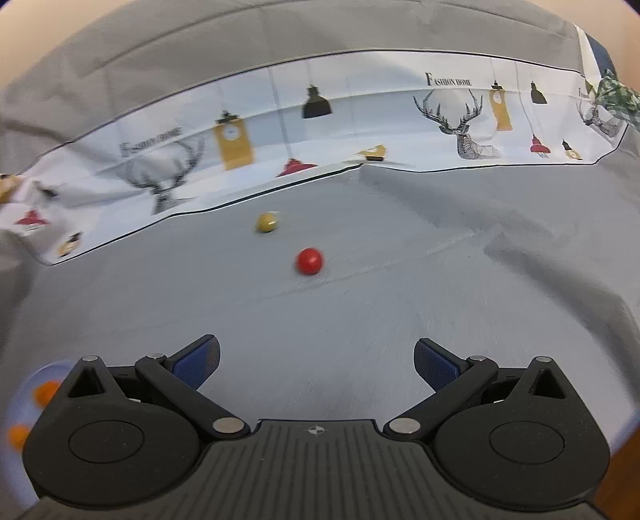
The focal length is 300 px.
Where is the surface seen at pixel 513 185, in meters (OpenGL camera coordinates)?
(0.359, 0.153, -0.447)

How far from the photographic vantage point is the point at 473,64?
0.483 metres

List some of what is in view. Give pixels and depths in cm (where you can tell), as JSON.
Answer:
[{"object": "pale plate", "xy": [40, 374]}, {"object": "red fruit", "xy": [309, 261], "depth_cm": 33.3}, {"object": "printed cloth band", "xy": [280, 132]}, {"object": "grey cloth", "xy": [400, 280], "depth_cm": 32.3}, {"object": "dull yellow-green fruit", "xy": [267, 222], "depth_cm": 39.3}]

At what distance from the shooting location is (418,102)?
1.676 feet

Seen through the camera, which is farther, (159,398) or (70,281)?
(70,281)

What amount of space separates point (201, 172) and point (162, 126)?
0.124 meters

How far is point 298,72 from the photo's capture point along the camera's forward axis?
0.456 meters

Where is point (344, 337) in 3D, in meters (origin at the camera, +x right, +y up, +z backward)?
(0.025, -0.066, -0.279)

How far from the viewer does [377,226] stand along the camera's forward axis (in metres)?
0.388

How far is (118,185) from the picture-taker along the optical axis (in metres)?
0.487

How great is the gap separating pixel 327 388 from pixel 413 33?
0.635 meters

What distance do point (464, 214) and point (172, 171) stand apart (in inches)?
20.33

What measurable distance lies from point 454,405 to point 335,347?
214 mm

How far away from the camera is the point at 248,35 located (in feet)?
1.315

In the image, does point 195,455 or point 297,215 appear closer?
point 195,455

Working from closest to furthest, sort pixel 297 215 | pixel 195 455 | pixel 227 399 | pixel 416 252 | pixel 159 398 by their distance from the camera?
pixel 195 455
pixel 159 398
pixel 227 399
pixel 416 252
pixel 297 215

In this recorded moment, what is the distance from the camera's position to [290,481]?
42 mm

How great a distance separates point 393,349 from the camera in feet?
0.864
